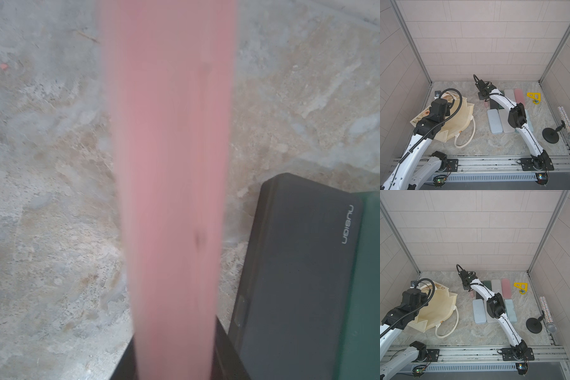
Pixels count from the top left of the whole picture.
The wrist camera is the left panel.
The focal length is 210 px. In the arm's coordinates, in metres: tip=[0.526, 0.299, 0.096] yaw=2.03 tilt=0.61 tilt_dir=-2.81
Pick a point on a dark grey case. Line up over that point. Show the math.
Dark grey case: pixel (294, 263)
Spot straight below the gripper: (171, 282)
Gap right in the picture ≈ 0.083 m
Gap up in the picture ≈ 0.017 m
Picture right, in the arm's axes = (cos(yaw), sin(yaw)) = (cos(2.03), sin(2.03)) = (-0.443, 0.896)
Picture up, in the arm's axes = (-sin(yaw), cos(yaw)) = (-0.896, -0.443)
Move = gap right × picture right + gap up × picture up = 0.083 × (-0.443, 0.896) + 0.017 × (-0.896, -0.443) = (-0.052, 0.067) m
Target = tip + move = (0.526, 0.299) + (-0.052, 0.067) = (0.474, 0.366) m
Length of the move = √((-0.052)² + 0.067²) = 0.085 m
Lined up already (within 0.02 m)? 0.085 ≥ 0.02, so no
